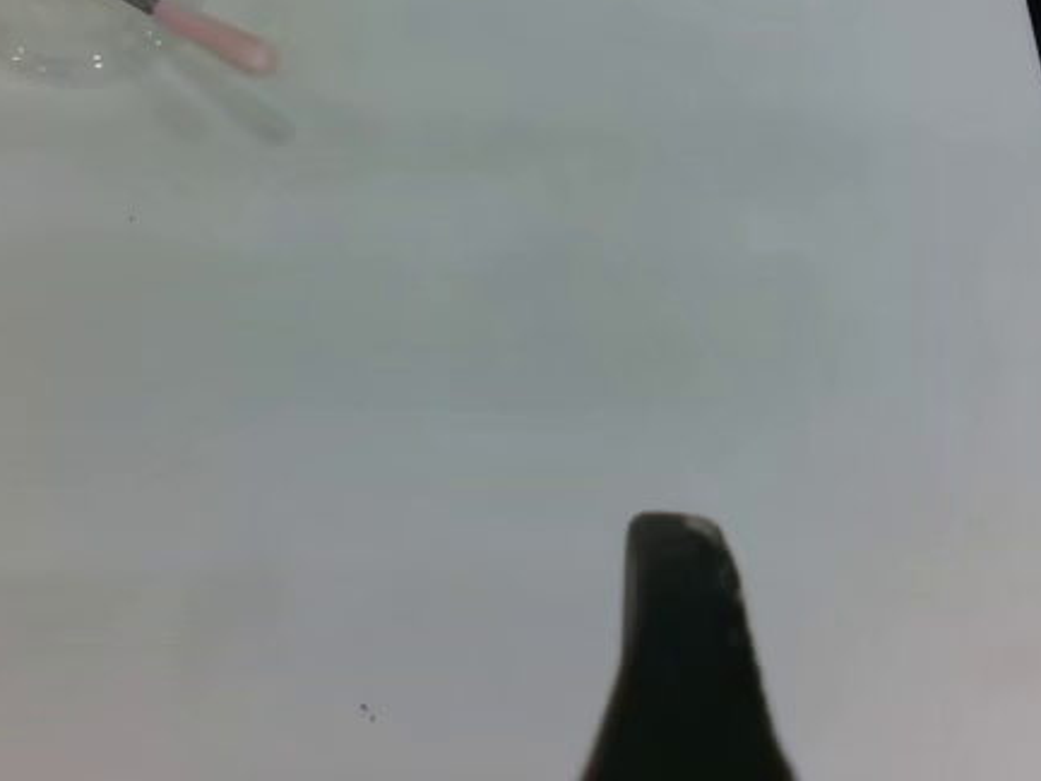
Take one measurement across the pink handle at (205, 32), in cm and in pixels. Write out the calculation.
Real size: about 5.1 cm
Endpoints: (155, 7), (274, 66)
Size in the image = sqrt((274 - 155)^2 + (66 - 7)^2) = 133 px
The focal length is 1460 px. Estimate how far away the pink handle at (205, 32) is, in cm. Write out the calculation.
Depth = focal length * real size / size in the image = 1460 * 5.1 / 133 = 56.0 cm
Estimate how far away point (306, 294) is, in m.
0.495
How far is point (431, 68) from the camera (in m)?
0.540
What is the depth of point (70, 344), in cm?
48.2
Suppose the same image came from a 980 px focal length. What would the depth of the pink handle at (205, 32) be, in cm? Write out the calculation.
Depth = focal length * real size / size in the image = 980 * 5.1 / 133 = 37.6 cm
